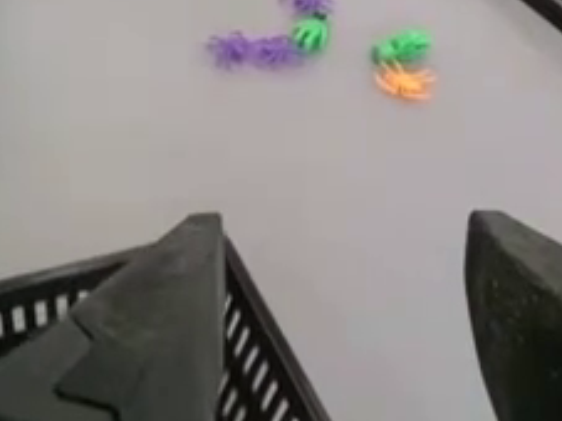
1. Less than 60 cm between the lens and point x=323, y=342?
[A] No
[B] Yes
B
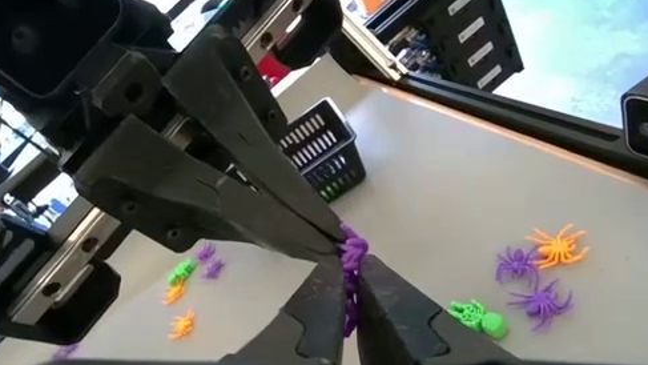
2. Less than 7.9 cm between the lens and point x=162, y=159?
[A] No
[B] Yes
A
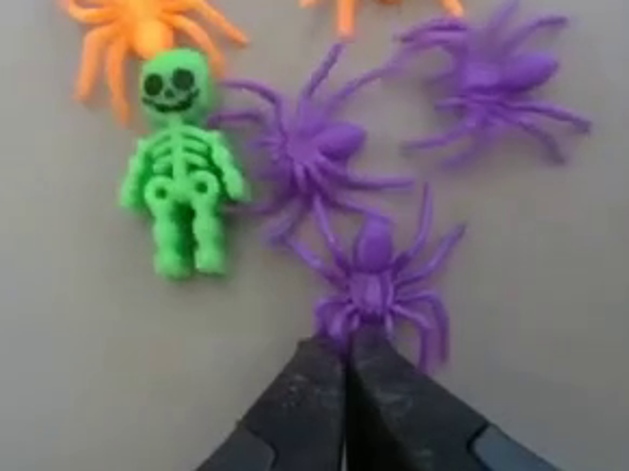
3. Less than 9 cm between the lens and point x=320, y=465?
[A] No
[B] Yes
B
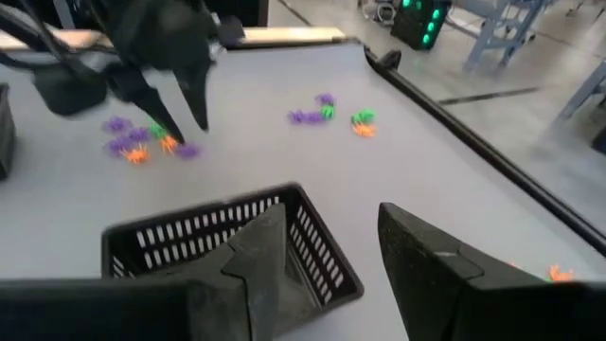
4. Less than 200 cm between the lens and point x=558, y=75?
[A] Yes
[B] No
B
